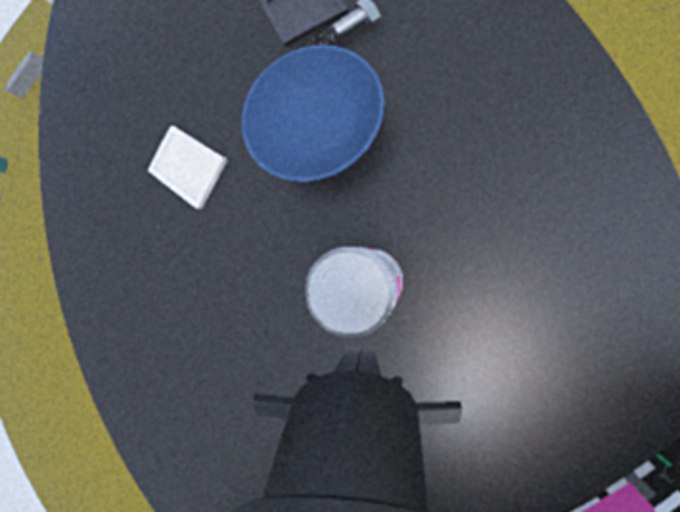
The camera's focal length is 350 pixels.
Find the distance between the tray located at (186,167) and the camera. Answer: 416 millimeters
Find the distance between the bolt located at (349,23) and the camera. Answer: 347 millimeters
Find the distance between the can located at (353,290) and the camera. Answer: 245 millimeters
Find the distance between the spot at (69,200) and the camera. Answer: 484 millimeters
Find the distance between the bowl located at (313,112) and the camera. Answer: 376 millimeters
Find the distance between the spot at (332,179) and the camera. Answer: 375 millimeters
